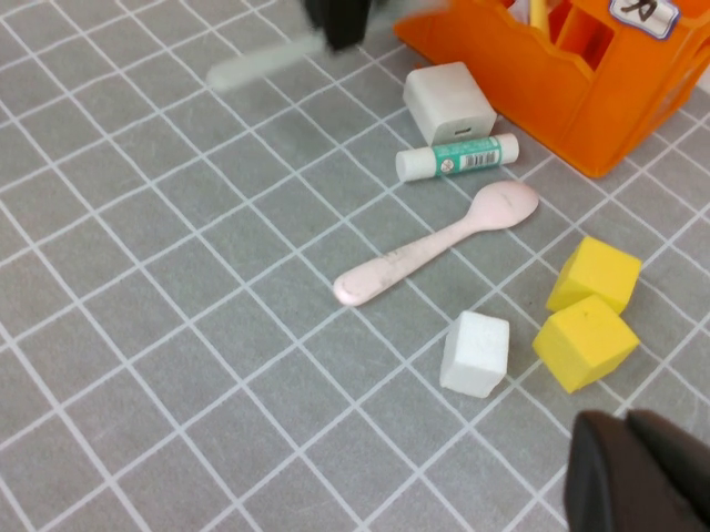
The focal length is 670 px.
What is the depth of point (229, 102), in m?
0.479
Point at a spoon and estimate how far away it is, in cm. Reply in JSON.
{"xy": [504, 204], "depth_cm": 44.2}
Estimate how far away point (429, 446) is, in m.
0.362
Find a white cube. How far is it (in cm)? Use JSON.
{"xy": [474, 365], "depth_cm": 35.0}
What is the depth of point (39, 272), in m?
0.394
